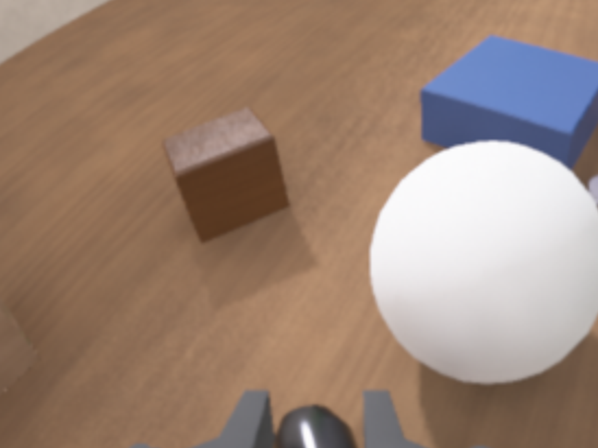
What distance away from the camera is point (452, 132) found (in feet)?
0.700

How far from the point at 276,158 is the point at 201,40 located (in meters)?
0.230

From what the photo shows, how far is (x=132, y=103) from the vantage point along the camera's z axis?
31.2 centimetres

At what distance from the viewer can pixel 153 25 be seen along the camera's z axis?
1.421 feet

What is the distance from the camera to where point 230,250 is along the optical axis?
197mm

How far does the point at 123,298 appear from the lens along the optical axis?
18.7cm

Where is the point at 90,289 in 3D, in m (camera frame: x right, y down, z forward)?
(-0.085, 0.027, 0.193)

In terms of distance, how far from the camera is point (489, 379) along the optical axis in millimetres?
112

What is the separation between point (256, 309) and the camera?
0.569ft

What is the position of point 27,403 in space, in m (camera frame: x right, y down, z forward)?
(-0.098, 0.063, 0.157)

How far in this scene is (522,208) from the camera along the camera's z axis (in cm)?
10.0
